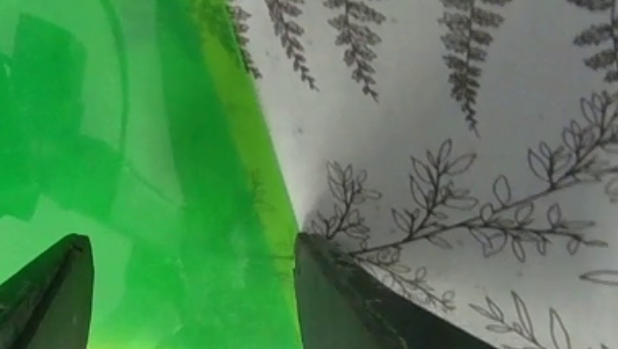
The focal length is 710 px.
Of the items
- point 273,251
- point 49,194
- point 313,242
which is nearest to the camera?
point 313,242

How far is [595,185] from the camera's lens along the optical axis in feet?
0.37

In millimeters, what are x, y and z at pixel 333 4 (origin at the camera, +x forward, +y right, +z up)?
(122, 4, 29)

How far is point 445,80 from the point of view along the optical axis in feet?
0.39

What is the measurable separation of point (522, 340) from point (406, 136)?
4.2 centimetres

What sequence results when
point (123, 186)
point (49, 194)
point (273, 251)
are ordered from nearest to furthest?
point (273, 251) → point (123, 186) → point (49, 194)

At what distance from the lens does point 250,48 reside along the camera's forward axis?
137 mm

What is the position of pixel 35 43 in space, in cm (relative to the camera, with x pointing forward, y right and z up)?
(17.3, -7.1, 3.4)

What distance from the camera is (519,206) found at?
0.12m

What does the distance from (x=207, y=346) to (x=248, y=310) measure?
2.6 centimetres

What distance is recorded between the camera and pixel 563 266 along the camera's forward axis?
0.12 m

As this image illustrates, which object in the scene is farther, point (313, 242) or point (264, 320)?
point (264, 320)

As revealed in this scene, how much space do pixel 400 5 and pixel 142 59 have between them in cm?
6.4

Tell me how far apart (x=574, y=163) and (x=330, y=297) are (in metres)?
0.04

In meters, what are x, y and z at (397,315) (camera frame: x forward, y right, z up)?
(0.099, 0.011, -0.019)

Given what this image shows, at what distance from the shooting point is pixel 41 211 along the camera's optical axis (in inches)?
8.23

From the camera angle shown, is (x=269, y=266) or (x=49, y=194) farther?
(x=49, y=194)

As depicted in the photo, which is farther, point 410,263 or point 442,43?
point 410,263

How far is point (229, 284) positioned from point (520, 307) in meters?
0.07

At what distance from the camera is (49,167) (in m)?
0.20

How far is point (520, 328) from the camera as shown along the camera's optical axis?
0.13 meters

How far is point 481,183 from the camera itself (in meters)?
0.12

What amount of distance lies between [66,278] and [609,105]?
3.40 inches
